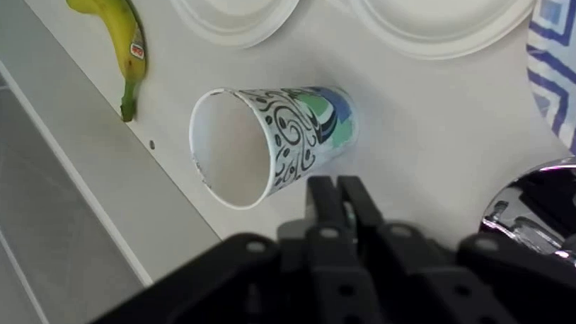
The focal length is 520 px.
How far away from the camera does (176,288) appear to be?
0.10 meters

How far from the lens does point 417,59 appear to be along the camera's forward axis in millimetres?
373

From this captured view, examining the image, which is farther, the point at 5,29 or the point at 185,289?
the point at 5,29

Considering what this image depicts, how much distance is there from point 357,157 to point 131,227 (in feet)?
0.89

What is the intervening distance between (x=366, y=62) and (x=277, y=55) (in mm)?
92

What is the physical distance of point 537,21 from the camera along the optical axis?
0.930 feet

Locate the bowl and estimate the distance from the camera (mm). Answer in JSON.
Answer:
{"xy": [560, 78], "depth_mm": 290}

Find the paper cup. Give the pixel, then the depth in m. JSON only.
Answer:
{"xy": [301, 131], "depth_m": 0.360}

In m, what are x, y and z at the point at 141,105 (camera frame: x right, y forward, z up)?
(-0.184, 0.635, 0.071)

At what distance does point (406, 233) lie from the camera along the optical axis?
0.13m

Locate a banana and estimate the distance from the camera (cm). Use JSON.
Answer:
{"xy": [114, 31], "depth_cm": 58.2}

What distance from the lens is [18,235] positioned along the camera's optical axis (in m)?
0.51

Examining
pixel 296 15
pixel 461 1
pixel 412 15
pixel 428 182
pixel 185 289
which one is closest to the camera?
pixel 185 289

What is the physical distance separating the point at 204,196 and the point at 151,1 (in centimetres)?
22.8

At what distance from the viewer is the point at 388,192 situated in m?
0.41

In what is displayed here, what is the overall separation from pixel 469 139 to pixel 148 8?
38.8 cm

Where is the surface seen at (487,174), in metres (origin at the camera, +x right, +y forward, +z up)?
(0.130, 0.357, -0.008)

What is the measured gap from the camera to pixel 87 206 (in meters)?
0.56

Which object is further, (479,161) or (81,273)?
(81,273)

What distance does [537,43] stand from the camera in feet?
0.94
